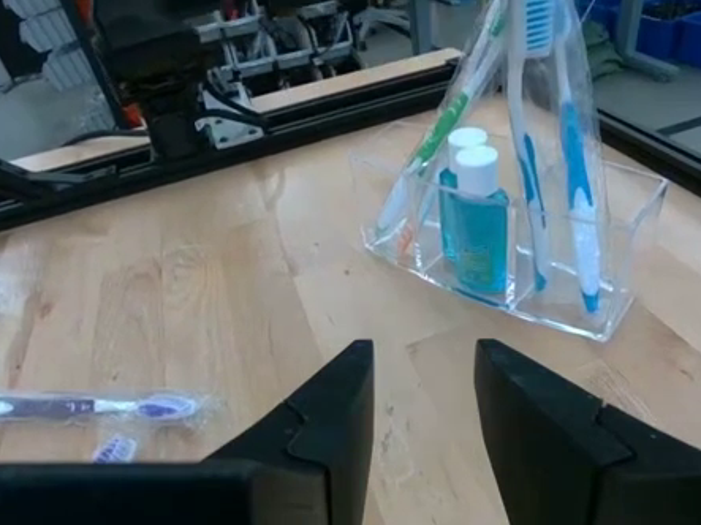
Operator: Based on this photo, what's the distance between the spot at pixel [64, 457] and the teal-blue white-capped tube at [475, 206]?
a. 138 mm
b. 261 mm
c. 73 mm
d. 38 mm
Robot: b.
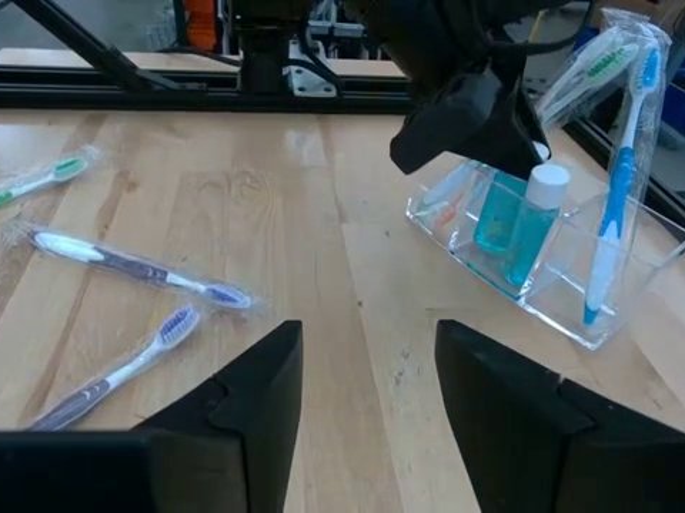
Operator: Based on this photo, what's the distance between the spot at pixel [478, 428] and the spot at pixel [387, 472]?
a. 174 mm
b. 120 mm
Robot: a.
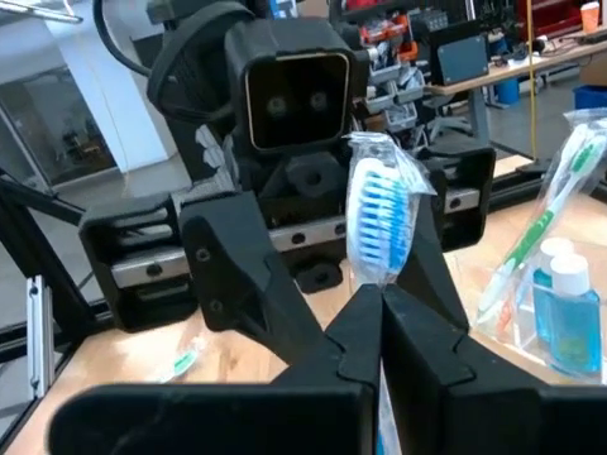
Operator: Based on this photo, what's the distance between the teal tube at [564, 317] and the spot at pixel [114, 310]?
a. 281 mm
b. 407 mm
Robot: a.
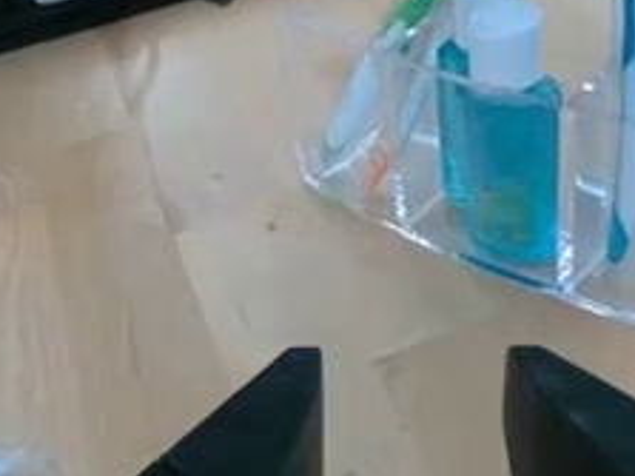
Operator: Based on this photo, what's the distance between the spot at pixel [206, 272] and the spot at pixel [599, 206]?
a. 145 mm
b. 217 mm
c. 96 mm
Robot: a.
